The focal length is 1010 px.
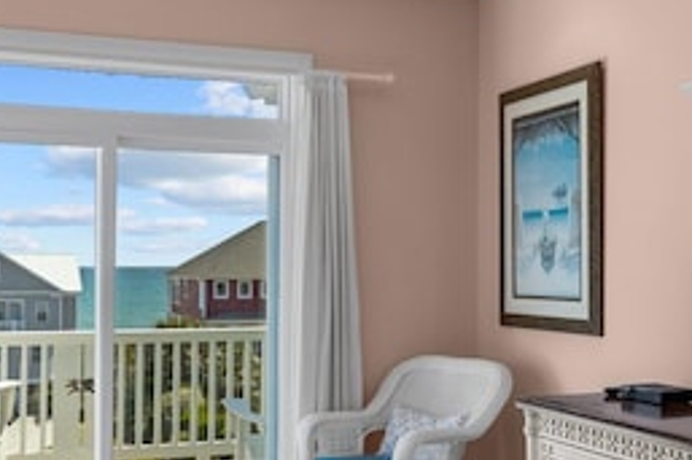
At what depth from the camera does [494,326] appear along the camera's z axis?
508 centimetres

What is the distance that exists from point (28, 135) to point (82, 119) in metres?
0.25

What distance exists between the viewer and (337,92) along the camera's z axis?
492cm

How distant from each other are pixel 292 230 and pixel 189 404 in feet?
3.30

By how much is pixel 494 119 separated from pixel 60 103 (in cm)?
211

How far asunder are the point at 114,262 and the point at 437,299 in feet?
5.38

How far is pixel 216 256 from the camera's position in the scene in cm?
496

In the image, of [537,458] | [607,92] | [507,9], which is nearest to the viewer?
[537,458]

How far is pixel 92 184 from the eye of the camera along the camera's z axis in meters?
4.72

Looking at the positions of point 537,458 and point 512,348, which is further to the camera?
point 512,348

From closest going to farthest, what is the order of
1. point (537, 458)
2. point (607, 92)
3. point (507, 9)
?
point (537, 458)
point (607, 92)
point (507, 9)

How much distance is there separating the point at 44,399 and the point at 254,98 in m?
1.76

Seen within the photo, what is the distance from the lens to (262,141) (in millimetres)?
4968

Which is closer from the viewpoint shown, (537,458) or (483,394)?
(537,458)

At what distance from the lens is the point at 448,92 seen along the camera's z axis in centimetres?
526

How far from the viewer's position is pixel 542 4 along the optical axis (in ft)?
15.5

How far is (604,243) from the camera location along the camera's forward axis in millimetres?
4230

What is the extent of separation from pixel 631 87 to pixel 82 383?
9.16 ft

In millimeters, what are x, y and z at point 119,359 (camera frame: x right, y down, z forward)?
(-1080, 619, 4803)

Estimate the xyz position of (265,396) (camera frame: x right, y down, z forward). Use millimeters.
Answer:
(-403, 836, 5016)

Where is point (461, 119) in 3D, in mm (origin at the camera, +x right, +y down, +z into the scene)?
(603, -572, 5277)

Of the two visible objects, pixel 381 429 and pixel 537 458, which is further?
pixel 381 429

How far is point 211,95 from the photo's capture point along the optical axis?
4.91 metres
